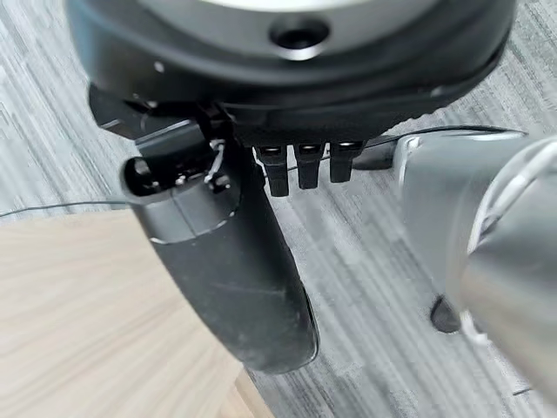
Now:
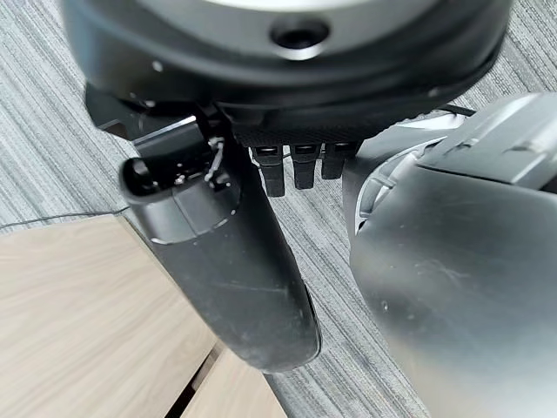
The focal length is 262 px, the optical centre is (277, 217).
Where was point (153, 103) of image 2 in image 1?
on the gripper
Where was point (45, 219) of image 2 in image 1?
[66, 206]
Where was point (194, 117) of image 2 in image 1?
moved
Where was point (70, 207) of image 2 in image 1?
[94, 198]
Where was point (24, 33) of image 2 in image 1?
hidden
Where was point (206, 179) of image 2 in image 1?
moved
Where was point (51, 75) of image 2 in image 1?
hidden
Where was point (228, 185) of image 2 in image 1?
on the gripper
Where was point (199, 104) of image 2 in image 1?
on the gripper
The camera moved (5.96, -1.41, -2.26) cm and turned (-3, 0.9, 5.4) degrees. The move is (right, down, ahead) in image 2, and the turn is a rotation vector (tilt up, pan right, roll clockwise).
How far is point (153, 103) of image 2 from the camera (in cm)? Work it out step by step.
Same point in image 1: it moves with the camera, so can't triangulate
Estimated depth ≈ 5.8 cm
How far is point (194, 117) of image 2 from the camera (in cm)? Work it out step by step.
Same point in image 1: it moved, so can't triangulate
Estimated depth ≈ 5.6 cm
